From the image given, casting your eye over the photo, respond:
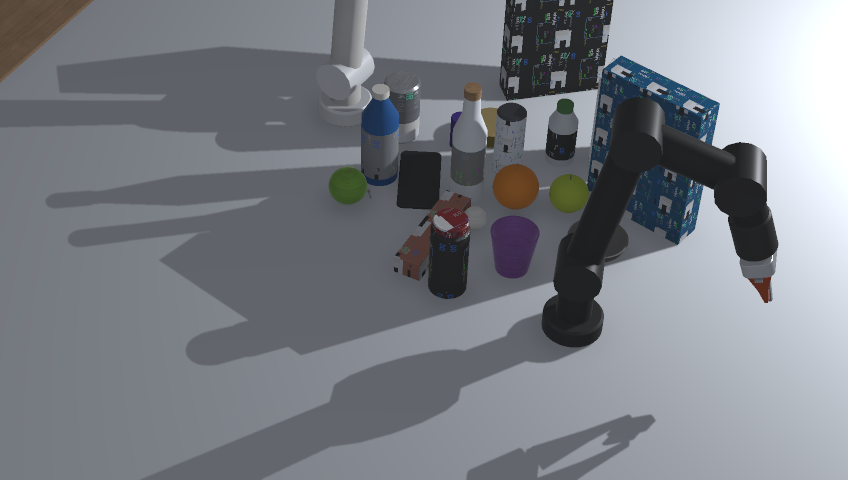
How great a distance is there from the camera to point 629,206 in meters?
2.731

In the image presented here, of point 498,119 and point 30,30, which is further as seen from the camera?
point 30,30

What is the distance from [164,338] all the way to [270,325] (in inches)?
6.68

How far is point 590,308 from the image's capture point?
2493 mm

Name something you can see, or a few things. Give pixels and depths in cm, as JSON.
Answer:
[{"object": "bottle", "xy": [380, 138], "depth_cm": 271.9}]

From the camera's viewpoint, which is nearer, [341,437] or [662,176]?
[341,437]

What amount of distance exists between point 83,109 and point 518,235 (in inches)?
34.59

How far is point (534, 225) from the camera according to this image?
8.555 feet

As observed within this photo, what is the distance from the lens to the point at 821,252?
8.857ft

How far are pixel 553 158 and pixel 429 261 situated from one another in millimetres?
405

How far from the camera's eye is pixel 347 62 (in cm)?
283.5

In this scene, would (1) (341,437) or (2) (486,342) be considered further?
(2) (486,342)

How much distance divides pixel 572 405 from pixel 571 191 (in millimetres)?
448

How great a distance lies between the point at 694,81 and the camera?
3.056 metres

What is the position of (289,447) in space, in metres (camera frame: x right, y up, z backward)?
(-0.201, -0.310, -2.340)

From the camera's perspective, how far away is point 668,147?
2241 mm

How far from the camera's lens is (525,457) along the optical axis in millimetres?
2340

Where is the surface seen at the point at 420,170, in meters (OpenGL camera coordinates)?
(-0.006, 0.125, -2.815)
